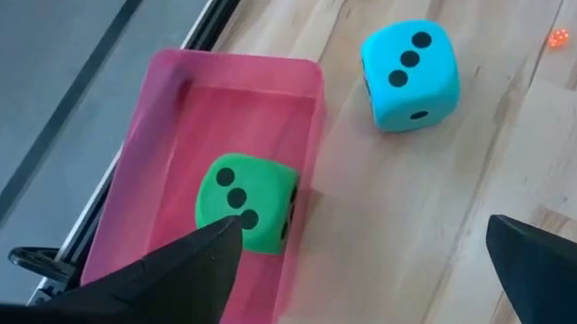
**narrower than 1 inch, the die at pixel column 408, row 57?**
no

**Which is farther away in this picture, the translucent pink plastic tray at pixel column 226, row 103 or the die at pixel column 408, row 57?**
the translucent pink plastic tray

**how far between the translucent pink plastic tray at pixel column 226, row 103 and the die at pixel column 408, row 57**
22.0 centimeters

